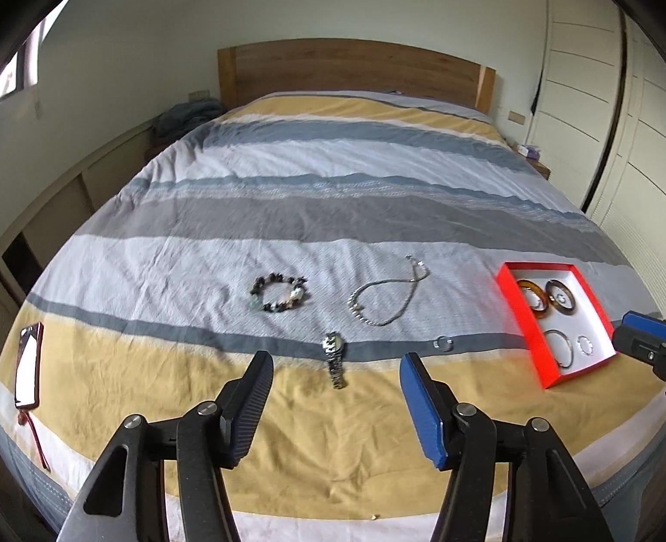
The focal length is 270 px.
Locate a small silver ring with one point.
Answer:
(443, 343)

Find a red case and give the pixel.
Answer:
(565, 324)

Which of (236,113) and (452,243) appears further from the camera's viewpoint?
(236,113)

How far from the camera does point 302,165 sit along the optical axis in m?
0.654

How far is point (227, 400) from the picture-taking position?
0.076m

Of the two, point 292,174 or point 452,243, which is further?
point 292,174

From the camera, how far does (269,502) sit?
0.164 m

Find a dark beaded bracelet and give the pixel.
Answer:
(279, 293)

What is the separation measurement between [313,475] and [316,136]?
0.965m

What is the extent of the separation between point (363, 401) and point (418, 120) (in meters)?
1.345

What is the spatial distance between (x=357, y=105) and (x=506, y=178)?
0.821 metres

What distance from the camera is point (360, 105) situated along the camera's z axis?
117.0 centimetres

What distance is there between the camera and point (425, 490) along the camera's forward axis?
167 millimetres

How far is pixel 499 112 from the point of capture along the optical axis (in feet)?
4.824

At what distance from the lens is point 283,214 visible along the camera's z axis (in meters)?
0.479

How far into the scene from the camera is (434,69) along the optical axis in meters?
1.279

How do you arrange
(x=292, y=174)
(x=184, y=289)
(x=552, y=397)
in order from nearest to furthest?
(x=552, y=397) < (x=184, y=289) < (x=292, y=174)

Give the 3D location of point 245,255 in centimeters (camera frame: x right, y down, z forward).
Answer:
(-13.1, -2.4, 38.8)

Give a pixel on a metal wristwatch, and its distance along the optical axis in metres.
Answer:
(334,359), 0.278 metres

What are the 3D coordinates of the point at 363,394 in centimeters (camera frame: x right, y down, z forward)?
(3.1, 12.4, 24.9)

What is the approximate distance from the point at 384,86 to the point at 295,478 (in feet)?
6.087

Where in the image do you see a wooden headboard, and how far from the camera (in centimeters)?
[352,75], 134.5 centimeters

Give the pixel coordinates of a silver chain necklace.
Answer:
(389, 296)
